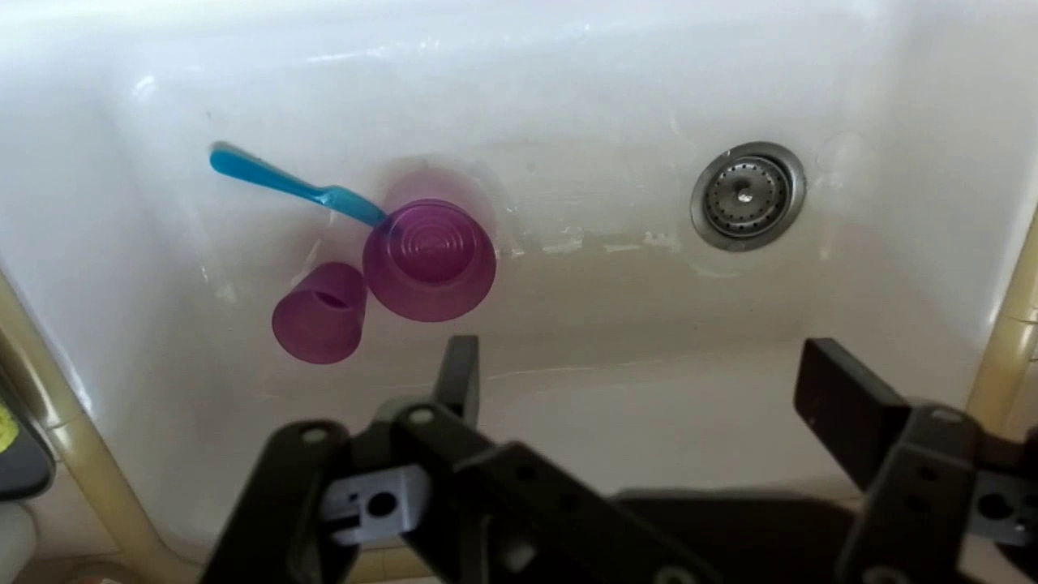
<question>For a narrow frame that holds only half the photo, left or right, which half should go in so the purple cup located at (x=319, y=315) is excluded?</question>
<answer>right</answer>
<question>Compared with the spot now at the image centre, does the purple cup slip out of the picture later or earlier when the camera turns right?</question>
<answer>earlier</answer>
